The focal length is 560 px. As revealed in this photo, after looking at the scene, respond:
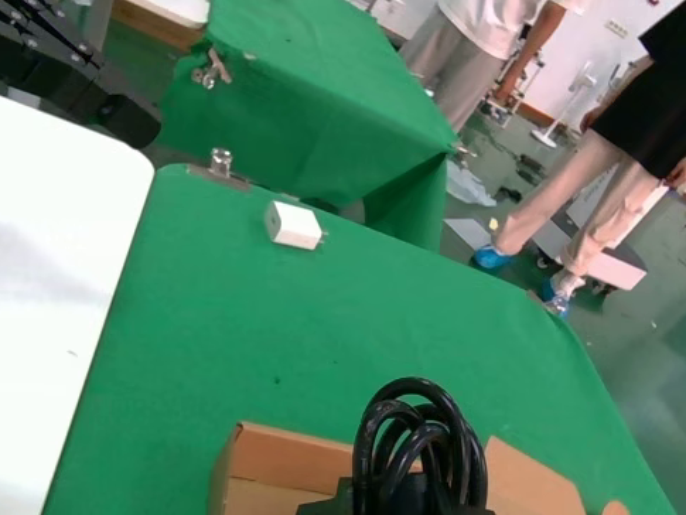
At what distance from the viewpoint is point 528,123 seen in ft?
20.210

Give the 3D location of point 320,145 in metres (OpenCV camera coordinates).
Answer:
(-0.046, -0.230, 1.163)

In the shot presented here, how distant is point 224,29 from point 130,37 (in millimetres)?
1948

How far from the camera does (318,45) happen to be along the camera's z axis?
1.358 metres

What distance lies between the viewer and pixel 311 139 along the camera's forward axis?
115.6 cm

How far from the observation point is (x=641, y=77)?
7.006 ft

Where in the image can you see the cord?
[413,436]

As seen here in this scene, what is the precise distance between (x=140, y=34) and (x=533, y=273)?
93.74 inches

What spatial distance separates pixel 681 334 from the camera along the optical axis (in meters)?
3.388

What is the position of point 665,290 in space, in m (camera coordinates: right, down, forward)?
(2.351, 0.241, 3.926)

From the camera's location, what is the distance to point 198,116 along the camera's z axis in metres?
1.099

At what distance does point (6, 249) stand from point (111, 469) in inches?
8.13

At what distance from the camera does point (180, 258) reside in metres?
0.524

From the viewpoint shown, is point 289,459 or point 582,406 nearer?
point 289,459

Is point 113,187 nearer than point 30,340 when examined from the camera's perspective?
No

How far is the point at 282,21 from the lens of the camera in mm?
1376

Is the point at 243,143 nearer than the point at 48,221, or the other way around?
the point at 48,221

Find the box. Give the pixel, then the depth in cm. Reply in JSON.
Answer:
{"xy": [260, 466], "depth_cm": 35.3}

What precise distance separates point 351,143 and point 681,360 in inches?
110.83
